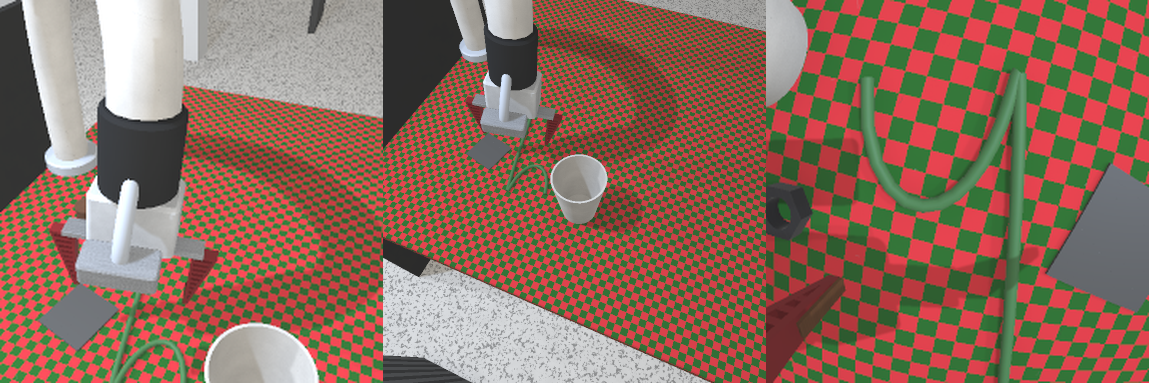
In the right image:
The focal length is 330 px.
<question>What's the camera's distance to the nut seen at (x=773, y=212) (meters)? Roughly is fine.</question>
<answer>About 0.16 m.</answer>
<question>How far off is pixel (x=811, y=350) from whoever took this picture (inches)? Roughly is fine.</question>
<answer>It's about 7 in away.</answer>
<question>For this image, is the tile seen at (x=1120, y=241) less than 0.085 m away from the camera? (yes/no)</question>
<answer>no</answer>
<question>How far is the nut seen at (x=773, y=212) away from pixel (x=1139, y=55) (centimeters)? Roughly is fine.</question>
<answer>Somewhere around 21 cm.</answer>
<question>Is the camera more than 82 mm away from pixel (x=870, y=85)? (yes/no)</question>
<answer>yes</answer>
